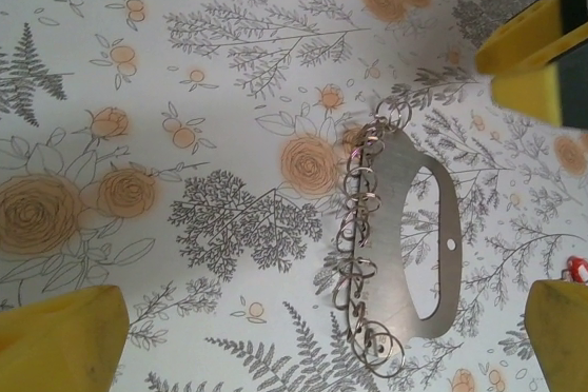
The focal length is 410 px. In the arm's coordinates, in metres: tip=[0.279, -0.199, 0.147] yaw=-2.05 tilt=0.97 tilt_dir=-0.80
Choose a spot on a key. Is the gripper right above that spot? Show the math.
Key: pixel (581, 269)
Spot straight below the gripper: (216, 329)
Offset right in the image ≈ 0.276 m
Offset up in the image ≈ 0.043 m
Image right, in the arm's axes = (cos(yaw), sin(yaw)) = (cos(-2.05), sin(-2.05)) = (-0.461, -0.887)
Image up, in the arm's axes = (-sin(yaw), cos(yaw)) = (0.887, -0.461)
Move = offset right × image right + offset up × image up = 0.276 × (-0.461, -0.887) + 0.043 × (0.887, -0.461) = (-0.089, -0.265) m
Target = tip + move = (0.279, -0.199) + (-0.089, -0.265) = (0.190, -0.464) m
Distance to move = √((-0.089)² + (-0.265)²) = 0.280 m
Lined up (within 0.02 m)? 0.280 ≥ 0.02, so no
